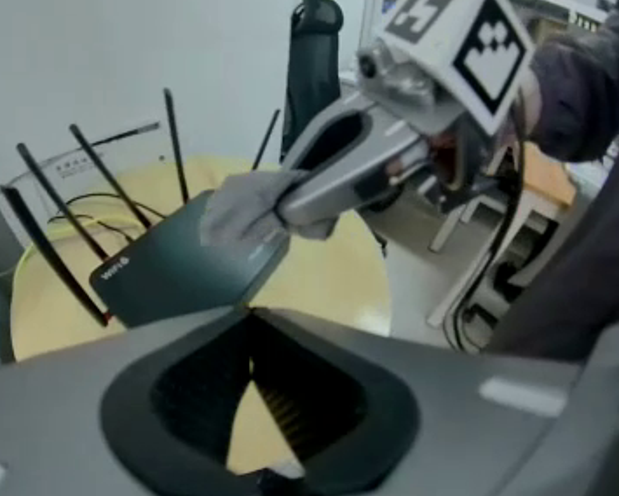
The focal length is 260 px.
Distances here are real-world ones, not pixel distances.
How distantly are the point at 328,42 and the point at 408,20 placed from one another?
3.707ft

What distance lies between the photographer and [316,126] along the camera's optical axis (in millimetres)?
196

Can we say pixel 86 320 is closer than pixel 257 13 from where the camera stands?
Yes

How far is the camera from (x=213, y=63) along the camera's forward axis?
51.6 cm

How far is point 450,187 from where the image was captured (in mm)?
167

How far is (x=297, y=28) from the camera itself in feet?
2.430

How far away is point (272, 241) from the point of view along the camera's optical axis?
36.2 centimetres

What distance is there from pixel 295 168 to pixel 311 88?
39.24 inches

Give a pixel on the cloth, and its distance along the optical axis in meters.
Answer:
(239, 205), 0.154 meters

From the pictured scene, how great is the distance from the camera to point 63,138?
336 millimetres

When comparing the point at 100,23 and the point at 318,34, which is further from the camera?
the point at 318,34

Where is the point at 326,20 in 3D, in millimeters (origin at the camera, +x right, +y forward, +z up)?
(120, 835, 903)

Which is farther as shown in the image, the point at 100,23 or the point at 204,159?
the point at 204,159

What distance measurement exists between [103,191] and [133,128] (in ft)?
0.520

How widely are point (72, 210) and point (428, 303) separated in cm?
147.0

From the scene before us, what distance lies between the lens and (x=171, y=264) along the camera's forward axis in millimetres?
303

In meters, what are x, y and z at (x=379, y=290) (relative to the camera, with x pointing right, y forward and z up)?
(0.096, 0.378, -0.060)

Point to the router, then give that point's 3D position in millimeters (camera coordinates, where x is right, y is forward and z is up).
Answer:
[173, 264], at (-167, 303, -26)

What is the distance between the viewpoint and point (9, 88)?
0.668ft
